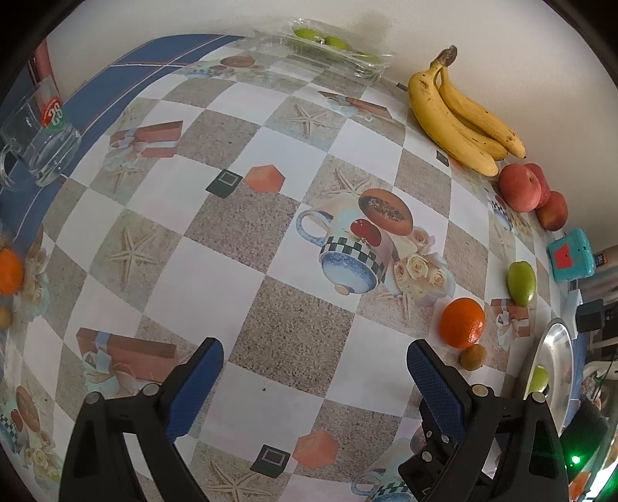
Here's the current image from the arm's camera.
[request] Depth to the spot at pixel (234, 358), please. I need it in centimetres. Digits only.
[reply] 13.7
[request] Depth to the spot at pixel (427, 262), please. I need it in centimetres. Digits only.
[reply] 18.9
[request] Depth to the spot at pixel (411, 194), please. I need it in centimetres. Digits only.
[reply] 20.4
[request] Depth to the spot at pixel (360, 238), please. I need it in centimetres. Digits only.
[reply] 17.9
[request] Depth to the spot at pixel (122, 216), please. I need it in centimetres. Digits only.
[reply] 14.1
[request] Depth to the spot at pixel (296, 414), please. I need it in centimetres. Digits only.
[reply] 13.4
